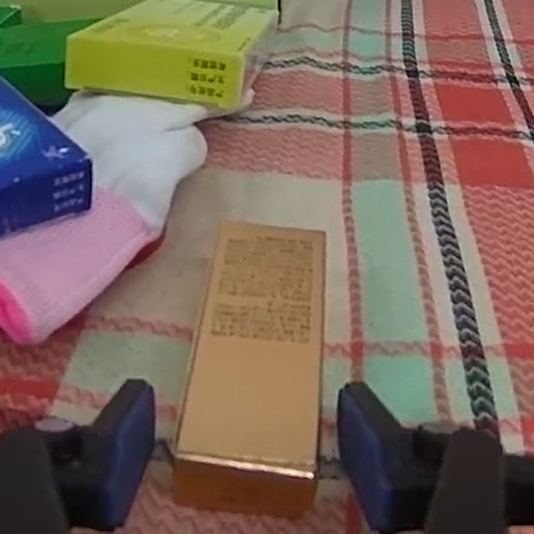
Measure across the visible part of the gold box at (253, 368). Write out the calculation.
Physical span ~ 2.7 cm
Edges: (189, 362), (321, 375)
Span in pixels = sqrt((321 - 189)**2 + (375 - 362)**2) = 133 px
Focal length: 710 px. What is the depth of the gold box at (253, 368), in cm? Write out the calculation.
Depth = focal length * physical span / span in pixels = 710 * 2.7 / 133 = 14.4 cm
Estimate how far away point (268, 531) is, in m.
0.149
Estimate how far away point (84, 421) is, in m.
0.176
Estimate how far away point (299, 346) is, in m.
0.150
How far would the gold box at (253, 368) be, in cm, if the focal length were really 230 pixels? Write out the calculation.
Depth = focal length * physical span / span in pixels = 230 * 2.7 / 133 = 4.7 cm
